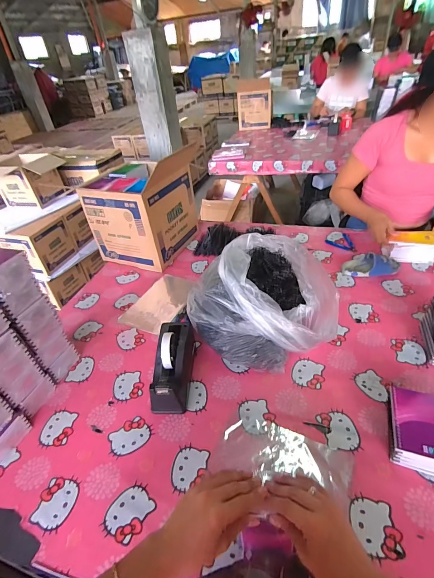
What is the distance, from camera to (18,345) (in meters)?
0.668

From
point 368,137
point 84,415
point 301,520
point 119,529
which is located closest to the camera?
point 301,520

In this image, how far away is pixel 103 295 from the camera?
43.34 inches

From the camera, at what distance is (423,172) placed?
107.0 cm

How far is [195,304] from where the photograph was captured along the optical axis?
80.2 centimetres

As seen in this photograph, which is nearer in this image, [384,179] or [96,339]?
[96,339]

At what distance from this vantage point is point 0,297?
0.628 m

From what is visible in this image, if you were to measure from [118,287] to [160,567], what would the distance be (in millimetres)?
886

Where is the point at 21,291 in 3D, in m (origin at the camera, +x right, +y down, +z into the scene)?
(-0.426, 0.006, 0.673)

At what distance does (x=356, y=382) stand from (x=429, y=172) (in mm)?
824

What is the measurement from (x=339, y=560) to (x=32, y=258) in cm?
222.2

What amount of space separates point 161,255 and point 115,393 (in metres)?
0.538

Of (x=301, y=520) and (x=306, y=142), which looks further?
(x=306, y=142)

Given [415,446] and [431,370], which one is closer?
[415,446]

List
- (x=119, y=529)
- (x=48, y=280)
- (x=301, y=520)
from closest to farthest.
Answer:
1. (x=301, y=520)
2. (x=119, y=529)
3. (x=48, y=280)

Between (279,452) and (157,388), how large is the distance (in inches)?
10.89

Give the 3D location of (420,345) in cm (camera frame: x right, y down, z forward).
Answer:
(51.4, 14.3, 77.8)

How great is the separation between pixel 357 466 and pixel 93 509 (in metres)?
0.497

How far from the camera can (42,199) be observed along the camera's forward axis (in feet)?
7.781

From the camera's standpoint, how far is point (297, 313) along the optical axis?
79.6 centimetres

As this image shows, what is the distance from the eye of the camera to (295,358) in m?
0.785

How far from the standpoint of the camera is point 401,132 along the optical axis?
101.9 cm

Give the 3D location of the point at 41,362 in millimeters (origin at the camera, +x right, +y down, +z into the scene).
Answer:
(-424, 179, 746)
